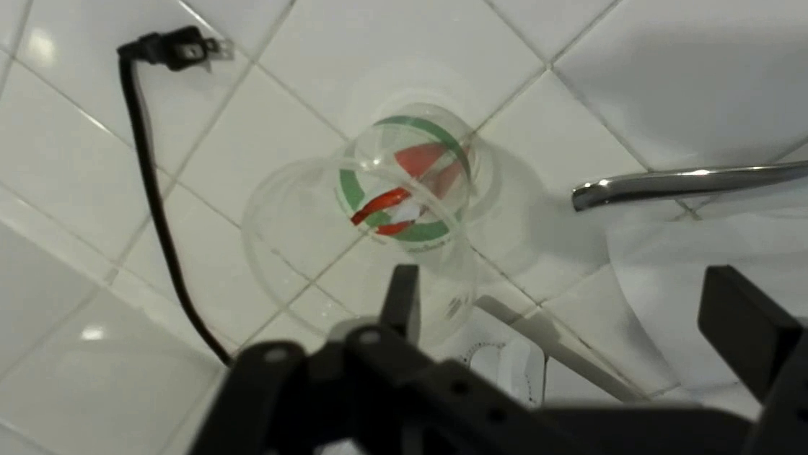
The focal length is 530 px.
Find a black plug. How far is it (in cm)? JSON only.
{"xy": [177, 48], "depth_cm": 26.8}
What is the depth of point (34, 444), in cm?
32.4
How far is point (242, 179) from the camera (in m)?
0.328
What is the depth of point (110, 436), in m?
0.352
